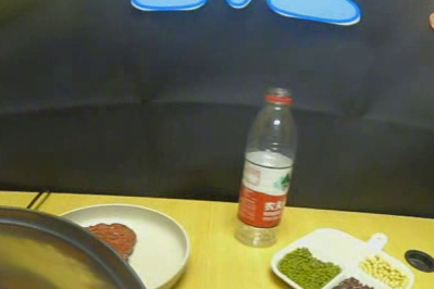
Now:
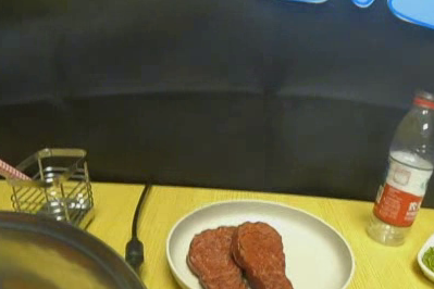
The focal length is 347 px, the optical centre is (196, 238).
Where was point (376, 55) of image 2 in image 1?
[254, 56]
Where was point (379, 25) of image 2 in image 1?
[259, 24]
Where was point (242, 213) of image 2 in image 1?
[105, 216]
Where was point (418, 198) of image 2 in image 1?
[276, 198]
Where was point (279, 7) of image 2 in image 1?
[156, 18]
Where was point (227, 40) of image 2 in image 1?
[105, 56]
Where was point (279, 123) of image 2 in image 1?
[155, 130]
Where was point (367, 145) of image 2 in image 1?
[247, 147]
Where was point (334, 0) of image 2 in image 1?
[210, 5]
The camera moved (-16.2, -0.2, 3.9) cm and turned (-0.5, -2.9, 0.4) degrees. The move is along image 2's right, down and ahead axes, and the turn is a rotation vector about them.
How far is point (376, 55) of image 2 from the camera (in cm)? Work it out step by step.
Same point in image 1: (254, 56)
Lens distortion: too large to triangulate
Estimated depth ≈ 39.7 cm
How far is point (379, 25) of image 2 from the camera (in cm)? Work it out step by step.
Same point in image 1: (259, 24)
Lens distortion: too large to triangulate
Estimated depth ≈ 36.9 cm
